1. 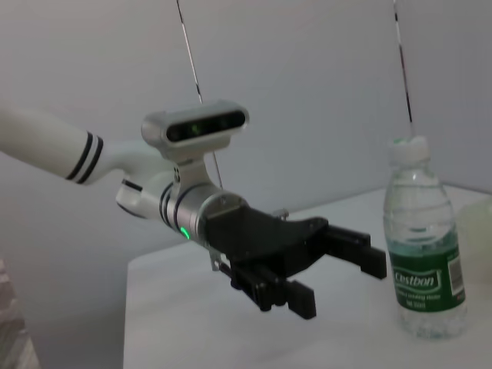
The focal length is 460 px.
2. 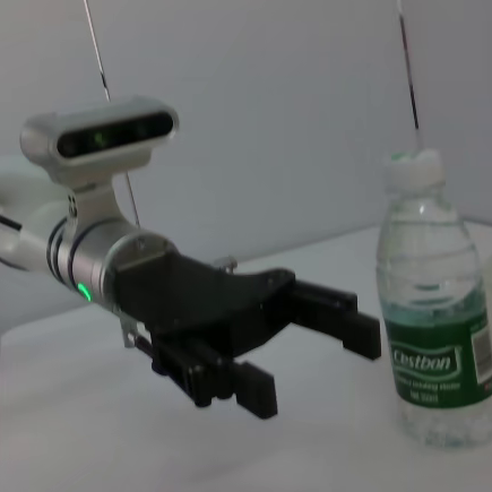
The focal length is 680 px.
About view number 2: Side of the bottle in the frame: right.
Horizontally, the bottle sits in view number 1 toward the right.
